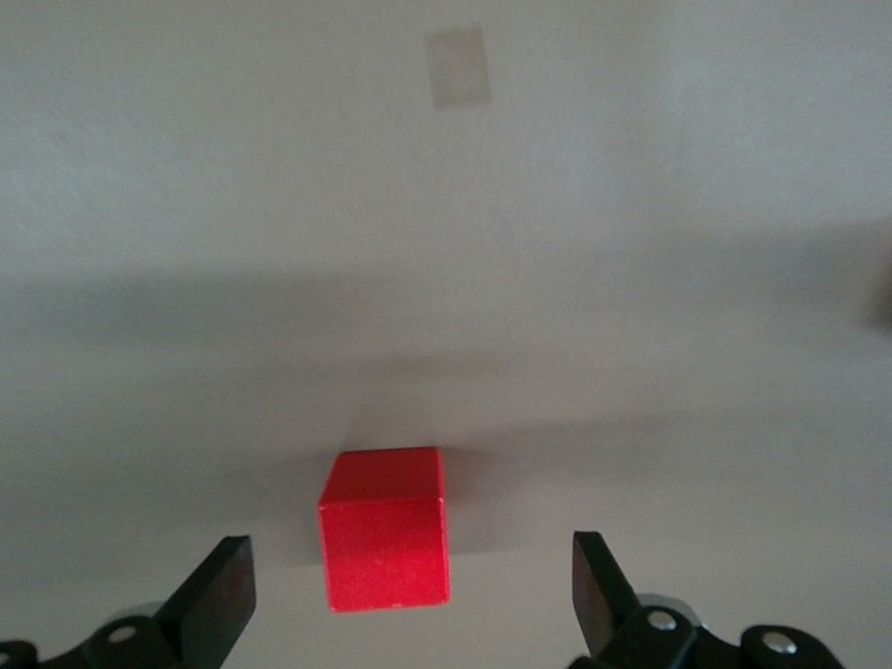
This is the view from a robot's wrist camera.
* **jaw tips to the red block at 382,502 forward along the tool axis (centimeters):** 4.4
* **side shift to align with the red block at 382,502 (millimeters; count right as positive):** -16
